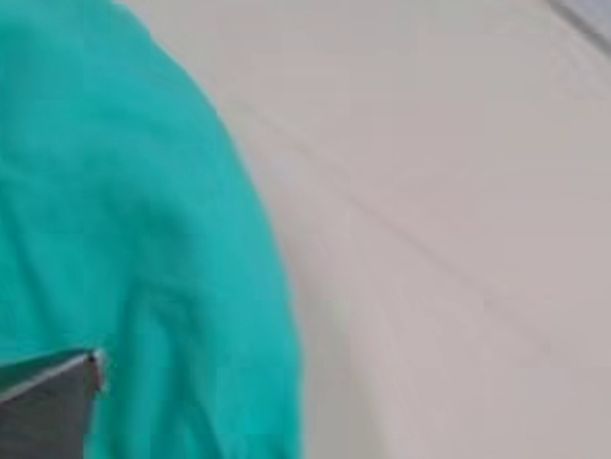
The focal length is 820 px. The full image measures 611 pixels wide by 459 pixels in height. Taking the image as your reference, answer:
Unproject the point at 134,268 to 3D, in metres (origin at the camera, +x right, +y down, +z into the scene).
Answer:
(-0.036, 0.008, 0.173)

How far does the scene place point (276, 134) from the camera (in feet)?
1.025

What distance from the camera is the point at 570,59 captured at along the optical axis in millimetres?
461

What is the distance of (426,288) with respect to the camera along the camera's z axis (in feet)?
0.845

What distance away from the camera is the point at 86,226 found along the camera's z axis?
0.590 feet

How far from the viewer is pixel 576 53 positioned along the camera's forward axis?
468 millimetres

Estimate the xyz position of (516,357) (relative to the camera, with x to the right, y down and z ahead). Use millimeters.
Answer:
(63, 38, 238)

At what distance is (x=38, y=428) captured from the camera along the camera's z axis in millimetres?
82

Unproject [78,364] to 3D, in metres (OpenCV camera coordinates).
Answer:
(-0.026, 0.016, 0.095)

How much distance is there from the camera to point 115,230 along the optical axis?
18.0 centimetres

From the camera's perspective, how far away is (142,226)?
181 millimetres

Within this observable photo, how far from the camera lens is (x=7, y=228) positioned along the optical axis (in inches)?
6.91
